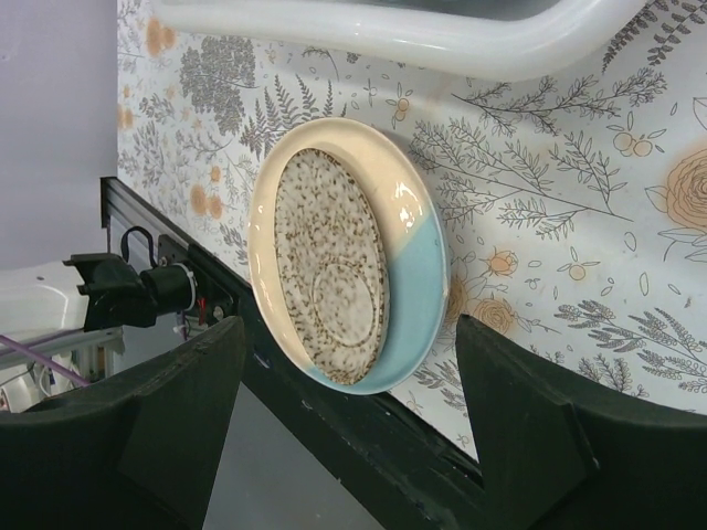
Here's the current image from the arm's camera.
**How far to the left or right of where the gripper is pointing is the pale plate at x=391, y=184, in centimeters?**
Right 2.5 centimeters.

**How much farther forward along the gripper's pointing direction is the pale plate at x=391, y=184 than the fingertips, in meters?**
About 0.142 meters.

